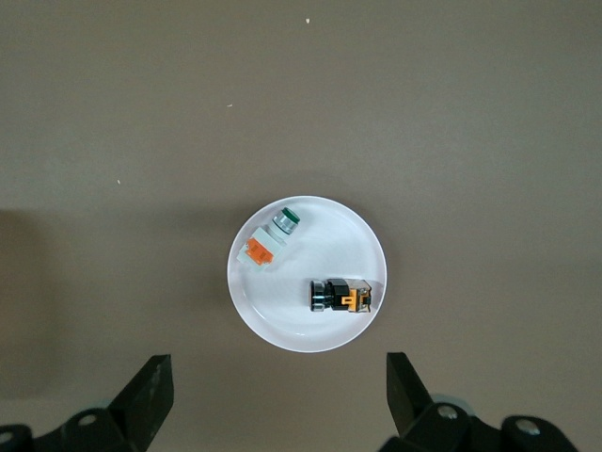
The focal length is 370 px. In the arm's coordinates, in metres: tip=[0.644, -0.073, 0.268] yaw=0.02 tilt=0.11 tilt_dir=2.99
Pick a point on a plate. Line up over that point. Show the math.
Plate: pixel (333, 244)
Spot straight below the gripper: (317, 255)
Offset right in the picture ≈ 0.018 m
Offset up in the picture ≈ 0.014 m
Picture right, in the arm's axes = (cos(yaw), sin(yaw)) = (cos(0.02), sin(0.02)) = (1.000, 0.020)
Picture up, in the arm's axes = (-sin(yaw), cos(yaw)) = (-0.020, 1.000)
Move = offset right * picture right + offset up * picture up = 0.018 * (1.000, 0.020) + 0.014 * (-0.020, 1.000) = (0.018, 0.014) m
New position = tip + move = (0.644, -0.073) + (0.018, 0.014) = (0.662, -0.059) m
Length of the move = sqrt(0.018^2 + 0.014^2) = 0.023 m
Already lined up (within 0.02 m)? 0.023 >= 0.02, so no
